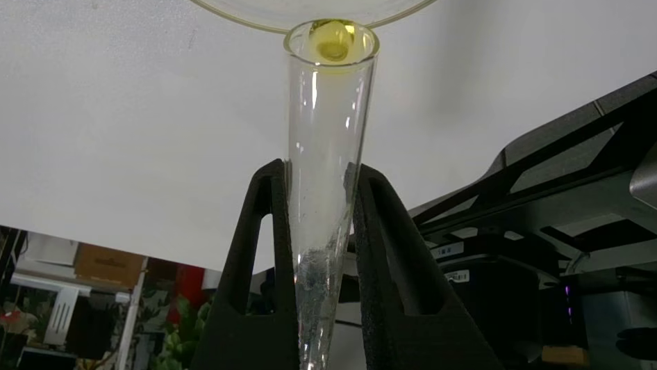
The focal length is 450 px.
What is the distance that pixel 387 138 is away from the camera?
0.253 metres

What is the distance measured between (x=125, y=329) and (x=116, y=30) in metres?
2.841

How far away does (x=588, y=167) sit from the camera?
295 mm

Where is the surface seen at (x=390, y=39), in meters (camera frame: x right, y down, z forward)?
(0.024, -0.058, 0.184)

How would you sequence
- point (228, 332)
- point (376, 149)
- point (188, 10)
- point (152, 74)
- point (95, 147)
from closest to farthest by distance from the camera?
point (228, 332), point (188, 10), point (152, 74), point (376, 149), point (95, 147)

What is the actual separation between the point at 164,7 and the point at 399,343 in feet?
0.519

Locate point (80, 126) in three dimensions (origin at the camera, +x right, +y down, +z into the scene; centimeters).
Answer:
(-15.3, -3.6, 26.2)

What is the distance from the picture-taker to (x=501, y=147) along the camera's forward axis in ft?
0.839

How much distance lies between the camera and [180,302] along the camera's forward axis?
2.542 meters

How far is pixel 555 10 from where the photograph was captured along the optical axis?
0.168 meters

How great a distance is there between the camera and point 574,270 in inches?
16.92

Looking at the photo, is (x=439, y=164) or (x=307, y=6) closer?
(x=307, y=6)

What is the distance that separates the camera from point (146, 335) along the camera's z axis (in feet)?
10.674

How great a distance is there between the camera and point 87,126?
0.856ft

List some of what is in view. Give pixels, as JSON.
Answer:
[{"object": "clear glass container", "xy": [230, 4]}]

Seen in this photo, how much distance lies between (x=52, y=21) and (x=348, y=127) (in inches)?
6.14

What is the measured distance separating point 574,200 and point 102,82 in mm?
300

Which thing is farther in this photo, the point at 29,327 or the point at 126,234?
the point at 29,327
